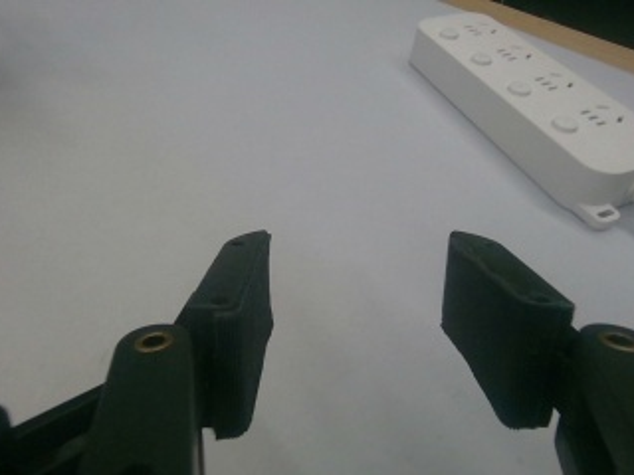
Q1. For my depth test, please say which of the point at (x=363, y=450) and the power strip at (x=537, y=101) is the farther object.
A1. the power strip at (x=537, y=101)

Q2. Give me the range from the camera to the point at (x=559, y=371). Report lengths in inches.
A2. about 2.9 inches

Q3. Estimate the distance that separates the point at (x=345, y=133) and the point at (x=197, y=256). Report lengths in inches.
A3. about 5.4 inches

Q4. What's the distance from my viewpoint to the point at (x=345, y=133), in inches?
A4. about 11.6 inches

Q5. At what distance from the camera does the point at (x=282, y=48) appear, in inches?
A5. about 14.8 inches

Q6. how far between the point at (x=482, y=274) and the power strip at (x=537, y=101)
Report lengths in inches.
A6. about 9.1 inches

